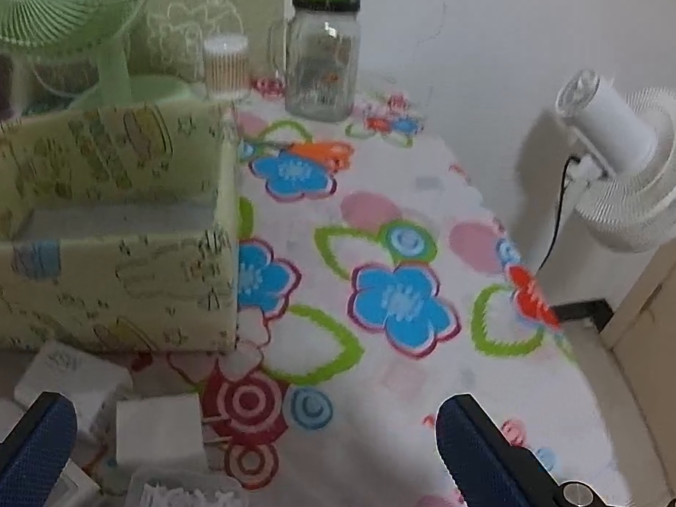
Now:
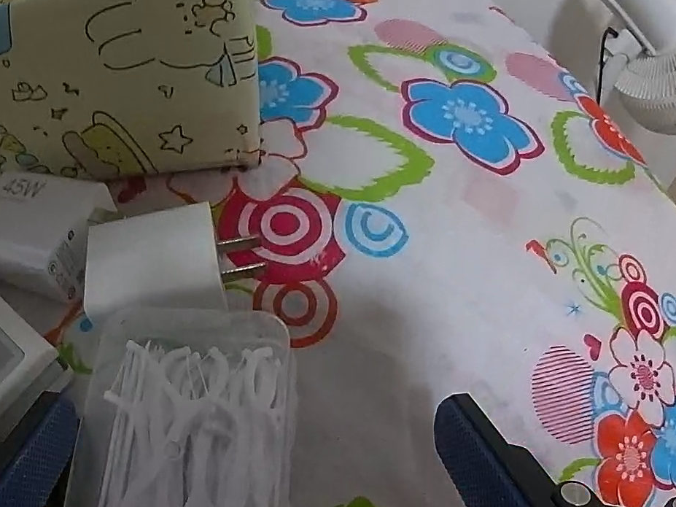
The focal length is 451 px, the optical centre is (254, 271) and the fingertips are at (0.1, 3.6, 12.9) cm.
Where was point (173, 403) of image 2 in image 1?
out of view
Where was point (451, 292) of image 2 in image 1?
[358, 456]
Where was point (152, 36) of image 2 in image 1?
[161, 280]
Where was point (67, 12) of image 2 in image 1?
[102, 260]
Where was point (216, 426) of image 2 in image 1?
out of view
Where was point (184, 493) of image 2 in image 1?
out of view
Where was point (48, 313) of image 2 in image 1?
[86, 451]
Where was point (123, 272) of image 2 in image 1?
[142, 441]
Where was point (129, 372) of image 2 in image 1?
[145, 502]
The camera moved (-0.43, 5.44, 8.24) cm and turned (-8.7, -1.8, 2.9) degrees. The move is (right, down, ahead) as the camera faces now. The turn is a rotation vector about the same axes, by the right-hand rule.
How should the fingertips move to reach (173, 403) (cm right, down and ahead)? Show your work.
In image 1: out of view, so can't triangulate
Depth ≈ 12.9 cm
Right of the camera = (x − centre x) × depth / focal length = (173 − 254) × 12.9 / 451 = -2.3 cm
Down from the camera = (y − centre y) × depth / focal length = (403 − 271) × 12.9 / 451 = 3.8 cm
From the fingertips = (right, down, depth) − fingertips = (-2.3, 3.8, 12.9) − (0.1, 3.6, 12.9) = (-2.4, 0.2, 0.0) cm
Between the fingers? maybe
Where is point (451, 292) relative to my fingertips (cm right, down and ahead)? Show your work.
In image 1: (358, 456)
Lens distortion: too large to triangulate
Depth ≈ 15.5 cm
Right of the camera ≈ 7.2 cm
Down from the camera ≈ 0.8 cm
From the fingertips = (right, down, depth) − fingertips = (7.2, 0.8, 15.5) − (0.1, 3.6, 12.9) = (7.1, -2.8, 2.6) cm
Between the fingers? no
